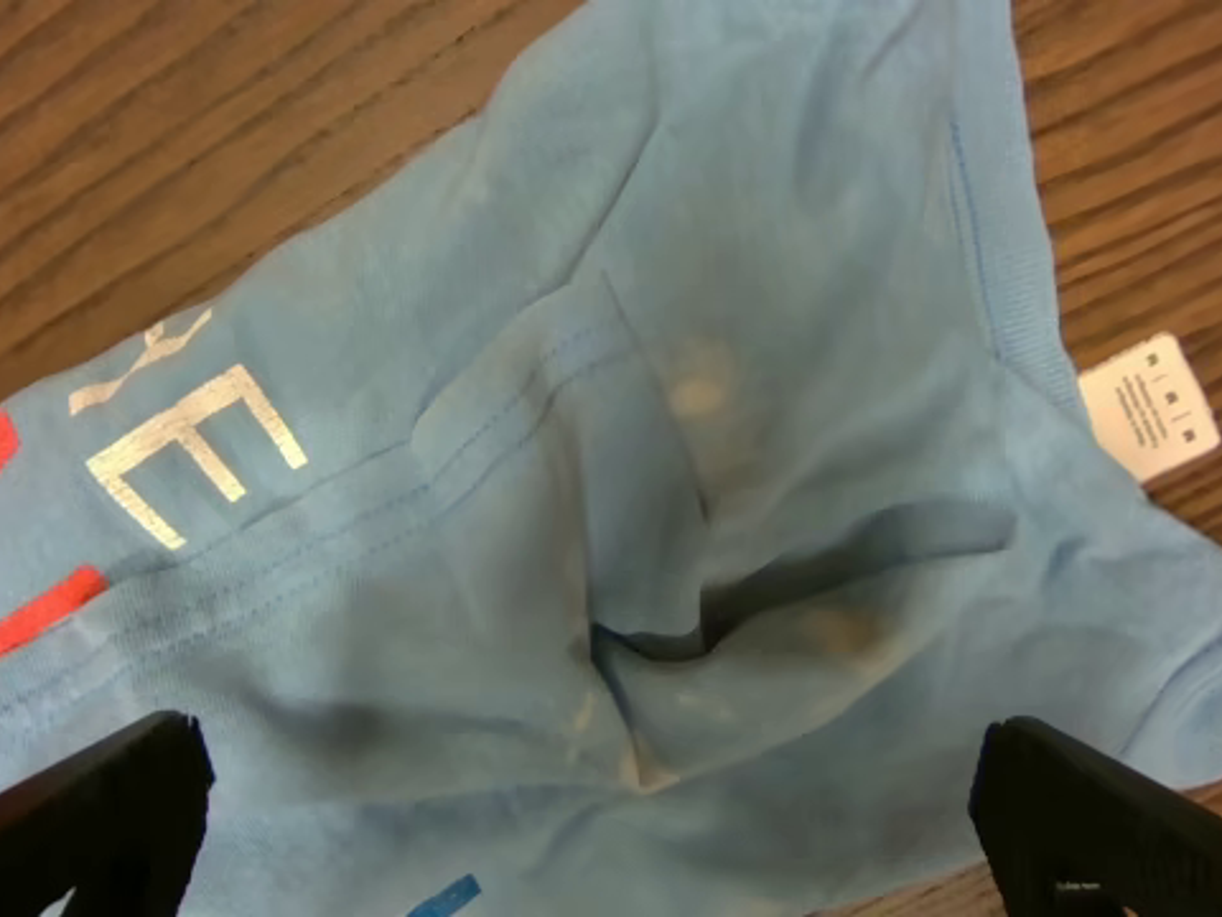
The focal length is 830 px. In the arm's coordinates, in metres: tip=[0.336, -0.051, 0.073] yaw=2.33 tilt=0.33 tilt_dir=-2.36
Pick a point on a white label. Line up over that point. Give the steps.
White label: pixel (1151, 408)
Where the gripper would land: (593, 607)
Error right in the picture ~ 0.116 m
Error up in the picture ~ 0.038 m
Picture right, in the arm's axes = (cos(yaw), sin(yaw)) = (cos(2.33), sin(2.33)) = (-0.688, 0.725)
Picture up, in the arm's axes = (-sin(yaw), cos(yaw)) = (-0.725, -0.688)
Move = error right * picture right + error up * picture up = 0.116 * (-0.688, 0.725) + 0.038 * (-0.725, -0.688) = (-0.107, 0.058) m
New position = tip + move = (0.336, -0.051) + (-0.107, 0.058) = (0.229, 0.007) m
Distance to move = sqrt((-0.107)**2 + 0.058**2) = 0.122 m
Lined up already (within 0.02 m)? 0.122 >= 0.02, so no
